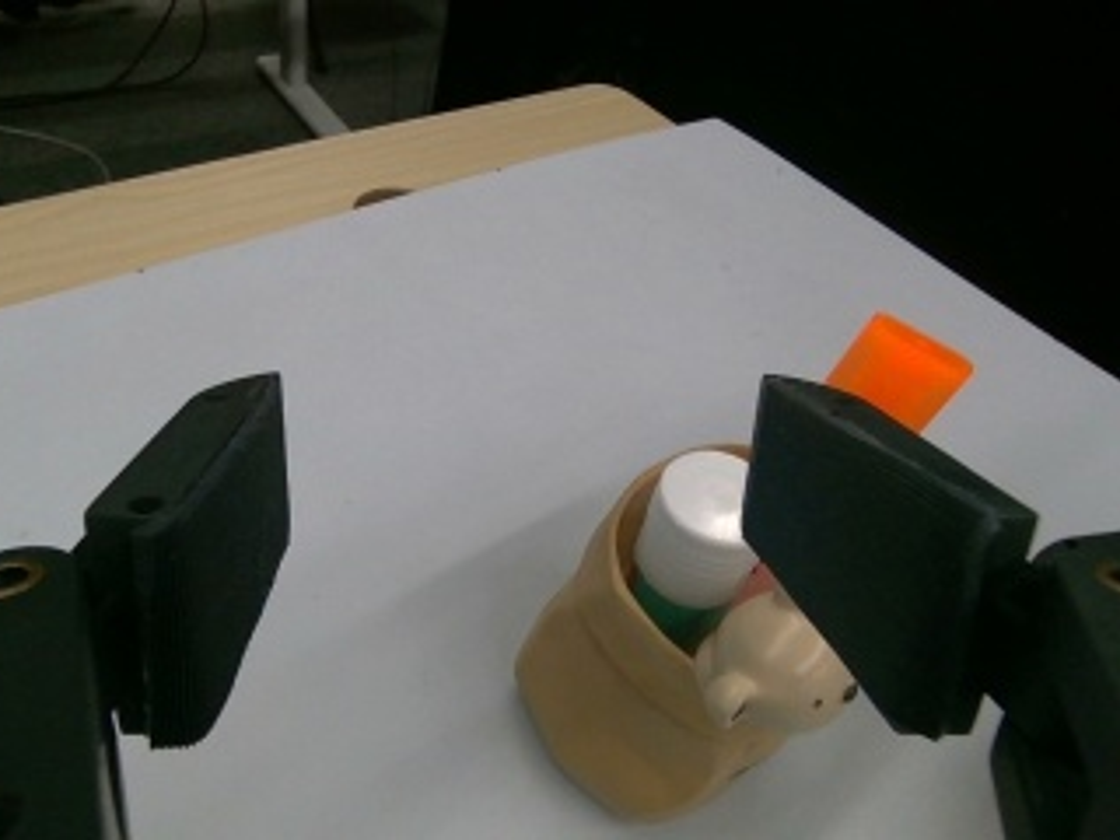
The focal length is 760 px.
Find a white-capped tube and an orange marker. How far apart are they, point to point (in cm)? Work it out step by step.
White-capped tube: at (698, 512), depth: about 15.7 cm
Orange marker: at (897, 369), depth: about 16.8 cm
Difference in the image plane: about 5.7 cm
Depth difference = 16.8 - 15.7 = 1.1 cm
Total distance = sqrt(difference in the image plane^2 + depth difference^2) = sqrt(5.7^2 + 1.1^2) = 5.8 cm
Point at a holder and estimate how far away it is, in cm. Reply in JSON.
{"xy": [635, 701], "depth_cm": 17.9}
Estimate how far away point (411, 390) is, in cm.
30.8
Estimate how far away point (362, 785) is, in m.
0.209
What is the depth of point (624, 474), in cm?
29.8
